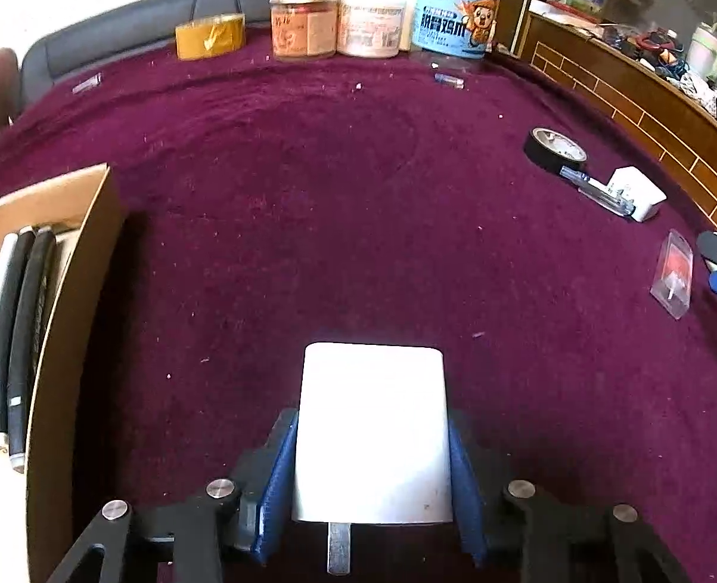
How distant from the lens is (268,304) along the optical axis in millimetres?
156

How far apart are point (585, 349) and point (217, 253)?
18.8cm

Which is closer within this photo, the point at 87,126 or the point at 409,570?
the point at 409,570

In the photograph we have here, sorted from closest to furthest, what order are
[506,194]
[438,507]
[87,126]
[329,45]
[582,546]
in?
[582,546], [438,507], [506,194], [87,126], [329,45]

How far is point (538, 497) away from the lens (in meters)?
0.07

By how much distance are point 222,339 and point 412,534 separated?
0.10 meters

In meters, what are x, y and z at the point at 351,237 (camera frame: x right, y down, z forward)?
(-0.003, -0.028, 0.185)

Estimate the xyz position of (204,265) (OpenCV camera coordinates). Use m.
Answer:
(-0.075, -0.014, 0.167)

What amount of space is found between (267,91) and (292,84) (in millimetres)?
29

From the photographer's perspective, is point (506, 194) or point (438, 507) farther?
point (506, 194)

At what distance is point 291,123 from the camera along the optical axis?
263 millimetres

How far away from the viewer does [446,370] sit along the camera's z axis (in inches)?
5.59

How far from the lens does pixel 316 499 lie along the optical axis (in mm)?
84

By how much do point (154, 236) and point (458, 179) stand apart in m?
0.19

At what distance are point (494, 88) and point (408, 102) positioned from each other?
149 millimetres

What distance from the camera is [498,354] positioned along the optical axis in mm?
148

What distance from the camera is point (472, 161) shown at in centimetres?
24.8

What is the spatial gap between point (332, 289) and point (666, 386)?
18.7cm

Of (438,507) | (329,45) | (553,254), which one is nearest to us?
(438,507)

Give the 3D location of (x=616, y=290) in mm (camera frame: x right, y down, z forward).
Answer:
(156, -4, 182)

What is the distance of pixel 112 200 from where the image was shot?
0.16 meters

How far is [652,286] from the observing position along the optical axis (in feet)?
0.60
